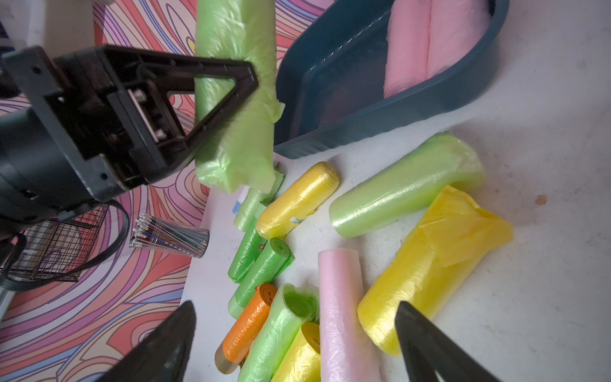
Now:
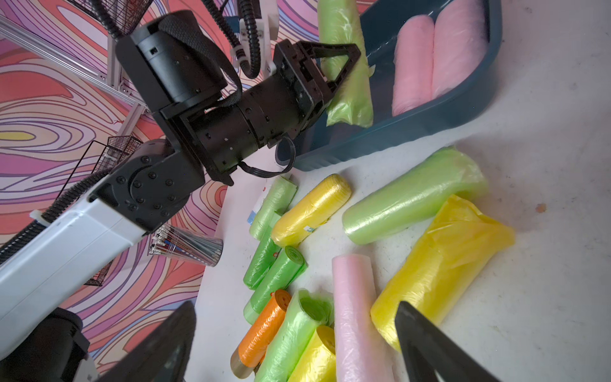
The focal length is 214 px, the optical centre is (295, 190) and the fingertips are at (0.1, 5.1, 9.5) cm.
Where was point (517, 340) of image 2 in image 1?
[511, 341]
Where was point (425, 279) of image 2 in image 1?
[415, 278]
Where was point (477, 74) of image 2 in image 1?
[478, 50]
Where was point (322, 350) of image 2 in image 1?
[306, 350]
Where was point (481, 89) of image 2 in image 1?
[481, 68]
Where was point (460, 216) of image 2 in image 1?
[456, 209]
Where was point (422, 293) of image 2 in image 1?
[412, 293]
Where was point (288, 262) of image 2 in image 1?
[273, 255]
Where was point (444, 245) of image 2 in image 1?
[437, 241]
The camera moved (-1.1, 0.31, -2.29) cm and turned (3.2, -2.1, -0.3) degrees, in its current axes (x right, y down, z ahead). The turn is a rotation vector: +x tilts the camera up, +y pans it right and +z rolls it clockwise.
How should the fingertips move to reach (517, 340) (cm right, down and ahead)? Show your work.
Same point in image 1: (511, 341)
Lens distortion: small
Without the rotation = (511, 341) rotated by (-3.2, 2.1, 0.3) degrees = (537, 368)
Disparity in y = 368 - 340 = 28 px
Pixels from centre = 368 - 190 = 178 px
Depth = (focal length · move down - pixels from centre · move ahead) / disparity = (214 · 0.31 - 178 · (-2.29)) / 28 = (66.34 - (-407.62)) / 28 = 473.96 / 28 = 16.9 cm
Right of the camera ≈ 17.6 cm
Down from the camera ≈ 11.0 cm
Offset = (right, down, depth) - fingertips = (17.6, 11.0, 16.9) - (0.1, 5.1, 9.5) = (17.5, 5.9, 7.4) cm
If I closed now, would that point be between the fingertips? no
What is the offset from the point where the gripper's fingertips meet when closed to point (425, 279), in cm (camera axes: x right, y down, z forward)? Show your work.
Same point in image 1: (415, 278)
Lens distortion: small
Without the rotation = (415, 278) rotated by (-3.2, 2.1, 0.3) degrees = (428, 295)
Disparity in y = 295 - 279 = 16 px
Pixels from centre = 295 - 190 = 105 px
Depth = (focal length · move down - pixels from centre · move ahead) / disparity = (214 · 0.31 - 105 · (-2.29)) / 16 = (66.34 - (-240.45)) / 16 = 306.79 / 16 = 19.2 cm
Right of the camera ≈ 11.8 cm
Down from the camera ≈ 7.4 cm
Offset = (right, down, depth) - fingertips = (11.8, 7.4, 19.2) - (0.1, 5.1, 9.5) = (11.7, 2.3, 9.7) cm
If I closed now, would that point be between the fingertips? no
